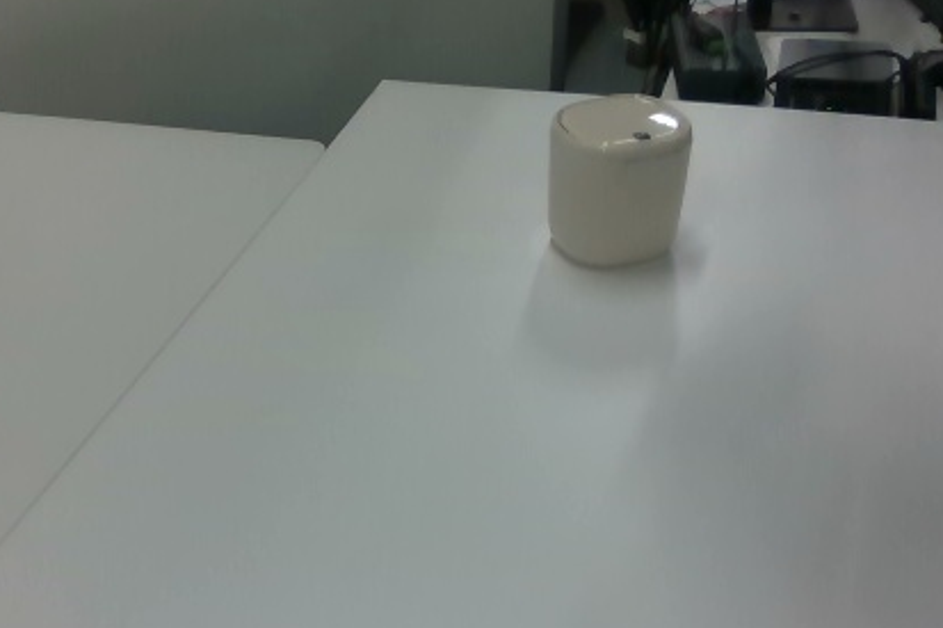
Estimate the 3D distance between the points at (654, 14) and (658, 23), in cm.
2.3
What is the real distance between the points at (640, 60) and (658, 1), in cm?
5.9
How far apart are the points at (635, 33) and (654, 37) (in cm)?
1.7
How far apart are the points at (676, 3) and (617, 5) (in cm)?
7.2
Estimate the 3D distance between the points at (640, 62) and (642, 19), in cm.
4.9
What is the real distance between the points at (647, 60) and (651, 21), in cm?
3.8
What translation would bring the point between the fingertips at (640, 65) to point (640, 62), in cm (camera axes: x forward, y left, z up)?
-1.3, 0.3, -0.2
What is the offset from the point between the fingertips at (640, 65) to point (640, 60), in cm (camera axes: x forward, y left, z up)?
-1.5, 0.4, 0.0
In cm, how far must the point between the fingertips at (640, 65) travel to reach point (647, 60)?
1.5
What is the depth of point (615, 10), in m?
1.154
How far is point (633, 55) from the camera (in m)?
1.192
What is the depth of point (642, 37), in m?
1.176
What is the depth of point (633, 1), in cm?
113.0
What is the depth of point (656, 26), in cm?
118.0
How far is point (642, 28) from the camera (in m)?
1.169
